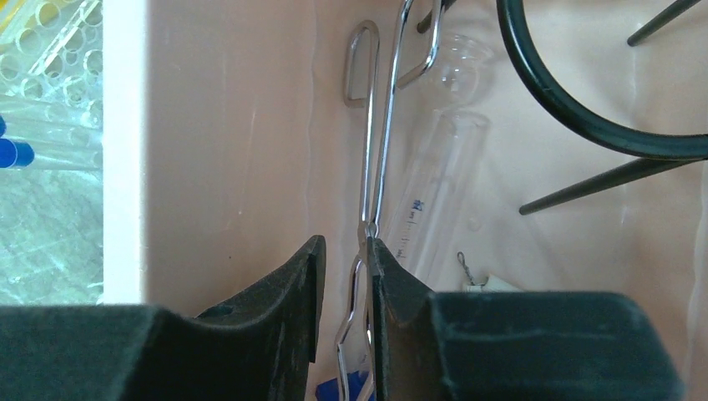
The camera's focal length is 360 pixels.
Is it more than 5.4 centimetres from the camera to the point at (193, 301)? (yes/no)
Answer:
yes
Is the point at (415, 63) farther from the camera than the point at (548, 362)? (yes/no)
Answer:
yes
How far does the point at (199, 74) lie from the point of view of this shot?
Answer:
8.7 centimetres
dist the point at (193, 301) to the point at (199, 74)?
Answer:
5.7 centimetres
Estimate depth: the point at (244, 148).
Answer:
11.0 centimetres
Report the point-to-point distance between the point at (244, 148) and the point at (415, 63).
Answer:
12.9 centimetres
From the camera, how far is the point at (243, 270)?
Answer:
11.6 centimetres
